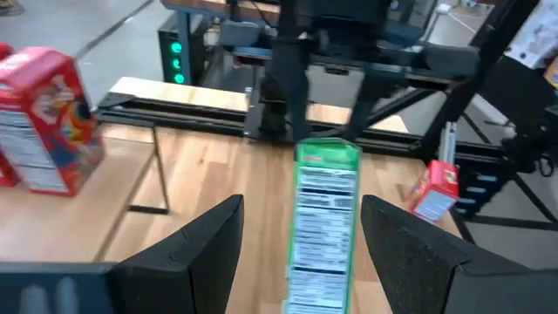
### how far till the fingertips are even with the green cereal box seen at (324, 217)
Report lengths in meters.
0.058 meters

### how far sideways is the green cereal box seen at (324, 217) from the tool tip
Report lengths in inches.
0.7 inches to the right

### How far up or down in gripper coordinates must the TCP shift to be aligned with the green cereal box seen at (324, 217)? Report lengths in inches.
1.6 inches down

